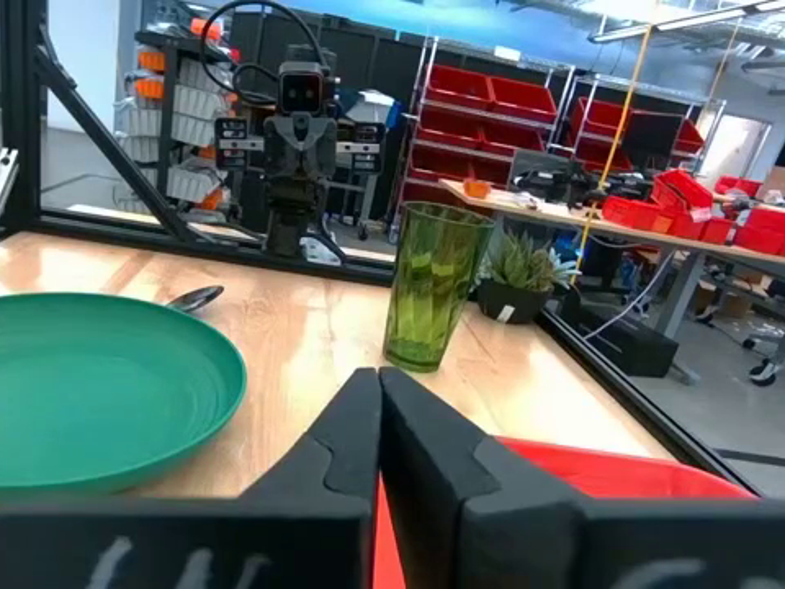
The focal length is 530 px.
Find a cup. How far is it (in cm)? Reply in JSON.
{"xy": [445, 231], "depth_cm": 48.9}
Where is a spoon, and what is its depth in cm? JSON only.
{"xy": [198, 296], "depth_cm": 57.3}
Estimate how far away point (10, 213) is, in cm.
70.4
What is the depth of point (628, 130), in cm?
365.9
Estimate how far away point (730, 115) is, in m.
4.286
